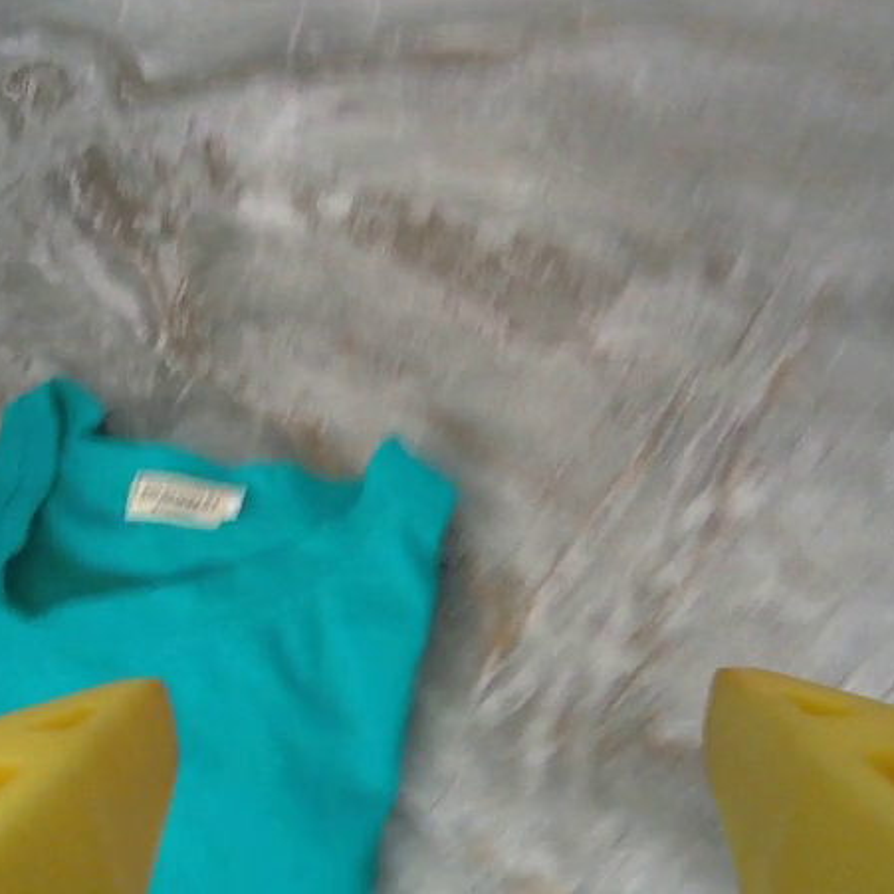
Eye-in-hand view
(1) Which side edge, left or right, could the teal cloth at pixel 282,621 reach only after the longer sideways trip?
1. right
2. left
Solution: 1
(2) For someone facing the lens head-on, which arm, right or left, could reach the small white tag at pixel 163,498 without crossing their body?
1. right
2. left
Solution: 1
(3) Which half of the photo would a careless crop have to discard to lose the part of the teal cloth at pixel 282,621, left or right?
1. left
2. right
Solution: 1
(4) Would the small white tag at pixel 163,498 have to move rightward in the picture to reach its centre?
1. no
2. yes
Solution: 2
